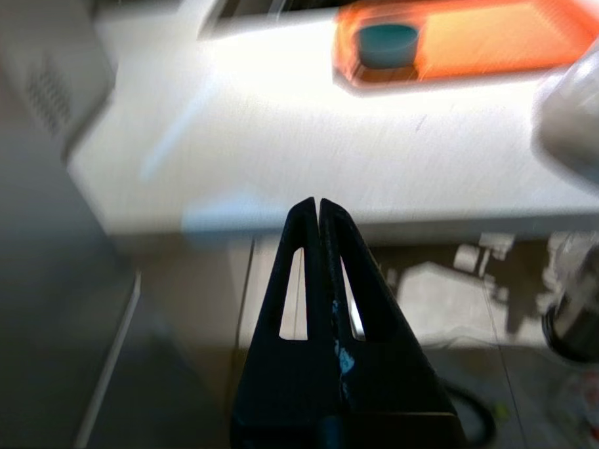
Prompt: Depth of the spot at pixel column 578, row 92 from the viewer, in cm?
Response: It's roughly 47.9 cm from the lens.

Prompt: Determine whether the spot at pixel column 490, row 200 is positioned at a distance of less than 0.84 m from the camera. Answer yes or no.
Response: yes

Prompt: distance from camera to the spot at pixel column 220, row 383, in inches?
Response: About 42.5 in from the camera.

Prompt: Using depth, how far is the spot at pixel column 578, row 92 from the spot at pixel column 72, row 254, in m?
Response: I'd say 0.557 m.

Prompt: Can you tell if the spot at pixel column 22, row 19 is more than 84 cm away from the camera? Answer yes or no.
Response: no

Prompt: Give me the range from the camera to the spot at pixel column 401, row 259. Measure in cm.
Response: I'd say 147.5 cm.

